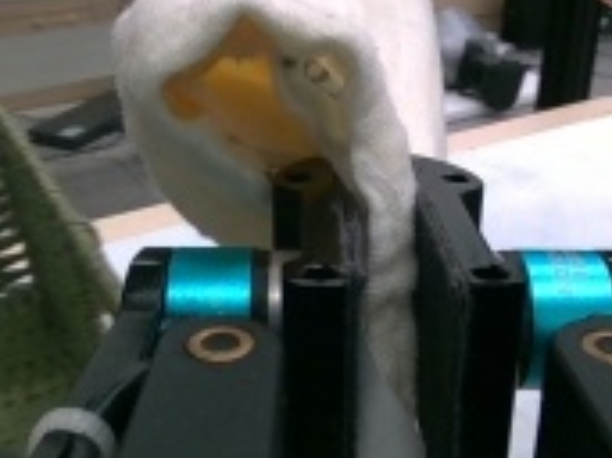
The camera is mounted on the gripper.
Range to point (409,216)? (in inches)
3.8 inches.
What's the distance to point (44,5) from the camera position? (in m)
2.303 meters.
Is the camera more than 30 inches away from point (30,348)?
Nope.
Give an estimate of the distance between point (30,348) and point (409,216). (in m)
0.361 meters.
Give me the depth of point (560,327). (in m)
0.081 meters.
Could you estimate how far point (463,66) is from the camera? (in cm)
263.9 centimeters.
